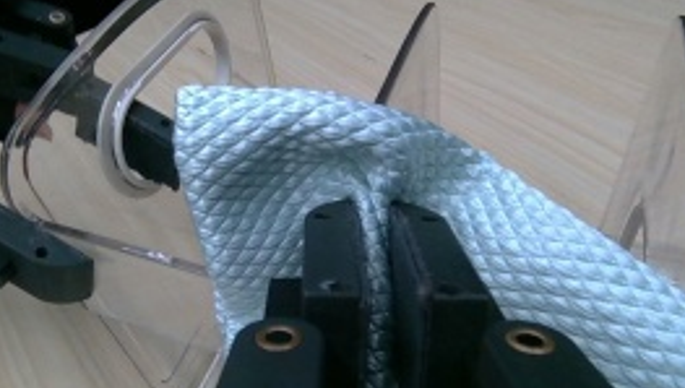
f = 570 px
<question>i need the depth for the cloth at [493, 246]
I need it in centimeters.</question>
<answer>Roughly 10.1 centimeters</answer>
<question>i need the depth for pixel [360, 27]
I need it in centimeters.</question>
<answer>Roughly 45.6 centimeters</answer>
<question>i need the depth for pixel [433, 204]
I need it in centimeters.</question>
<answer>Roughly 11.0 centimeters</answer>
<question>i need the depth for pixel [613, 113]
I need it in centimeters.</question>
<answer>Roughly 35.1 centimeters</answer>
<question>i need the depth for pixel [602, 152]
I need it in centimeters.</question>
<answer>Roughly 32.7 centimeters</answer>
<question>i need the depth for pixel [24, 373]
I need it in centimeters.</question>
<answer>Roughly 25.0 centimeters</answer>
